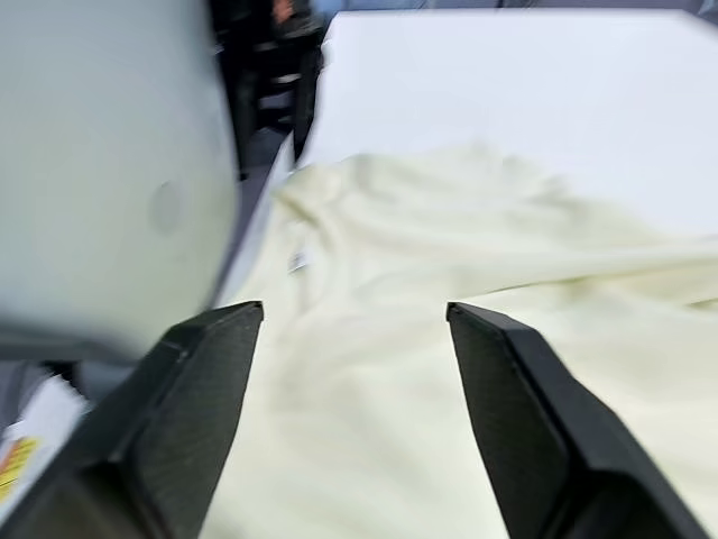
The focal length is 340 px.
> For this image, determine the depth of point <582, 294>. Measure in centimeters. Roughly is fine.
About 24 cm.
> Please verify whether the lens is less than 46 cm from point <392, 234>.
yep
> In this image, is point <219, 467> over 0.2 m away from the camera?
nope
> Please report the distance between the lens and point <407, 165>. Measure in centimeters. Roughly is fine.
The camera is 34 cm from point <407, 165>.
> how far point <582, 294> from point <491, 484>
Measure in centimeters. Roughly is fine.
Around 21 cm.
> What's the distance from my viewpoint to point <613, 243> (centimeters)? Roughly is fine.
About 26 cm from the camera.
